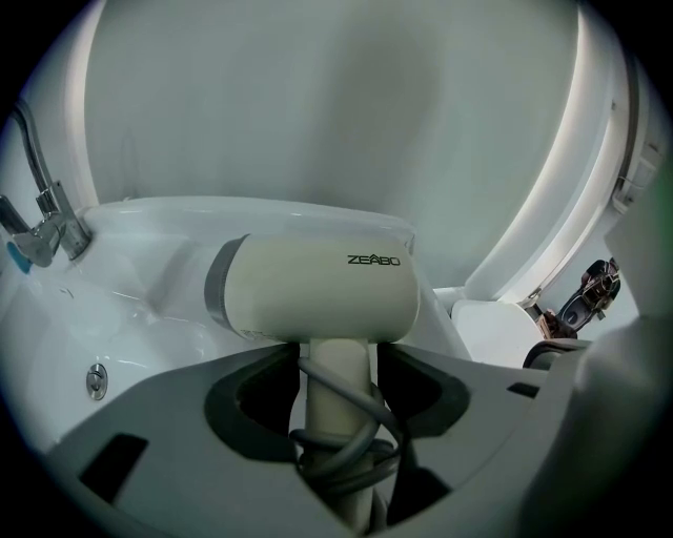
The distance between the camera and point (x=218, y=280) comes out to seven centimetres.
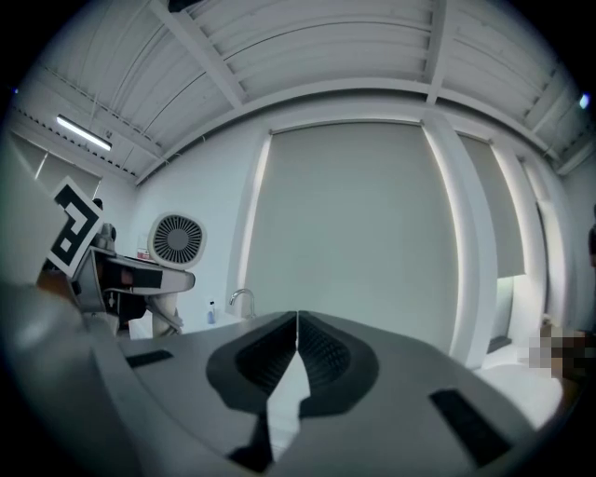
The distance between the camera and point (x=311, y=231) comes out to ninety-one centimetres.
